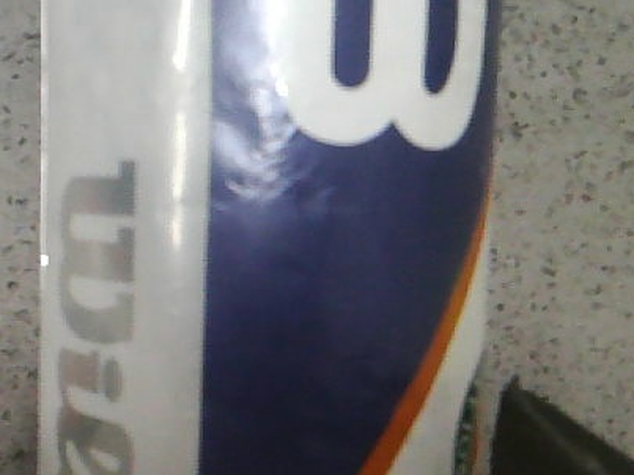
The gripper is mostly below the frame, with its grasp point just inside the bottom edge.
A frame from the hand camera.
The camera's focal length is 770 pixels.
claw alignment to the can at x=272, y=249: right by 0.1 inches, then up by 1.5 inches
